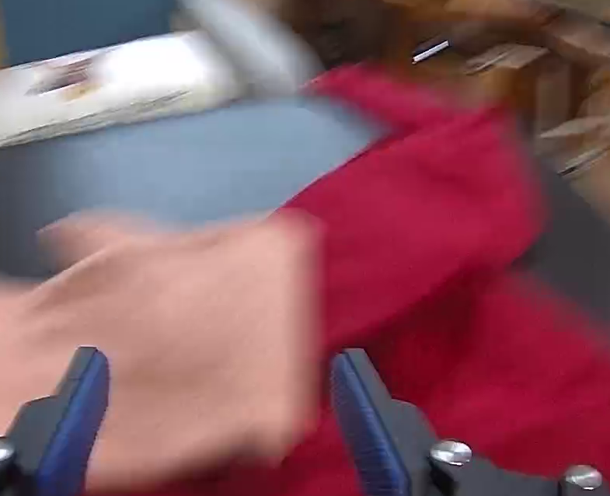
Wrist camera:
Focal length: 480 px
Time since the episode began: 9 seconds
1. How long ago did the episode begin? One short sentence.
The episode began 9 seconds ago.
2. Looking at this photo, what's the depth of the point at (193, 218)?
~364 mm
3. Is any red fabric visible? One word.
Yes
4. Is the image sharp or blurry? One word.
Blurry
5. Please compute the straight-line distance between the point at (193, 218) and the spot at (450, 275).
~198 mm
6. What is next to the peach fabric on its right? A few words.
Dark red fabric
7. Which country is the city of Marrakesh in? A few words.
It is in Morocco
